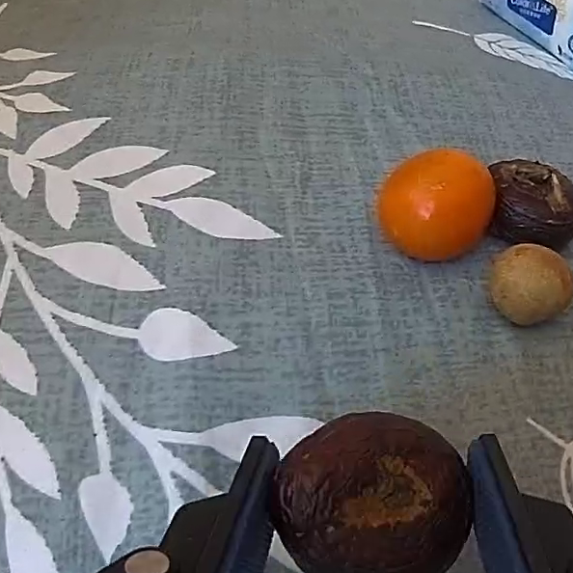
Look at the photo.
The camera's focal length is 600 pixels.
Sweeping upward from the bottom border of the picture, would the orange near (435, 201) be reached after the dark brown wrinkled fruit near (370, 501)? Yes.
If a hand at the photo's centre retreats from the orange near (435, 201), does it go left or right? Left.
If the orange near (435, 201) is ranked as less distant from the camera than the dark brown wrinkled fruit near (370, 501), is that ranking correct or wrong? Wrong.
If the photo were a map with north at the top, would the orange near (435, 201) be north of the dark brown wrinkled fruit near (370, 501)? Yes.
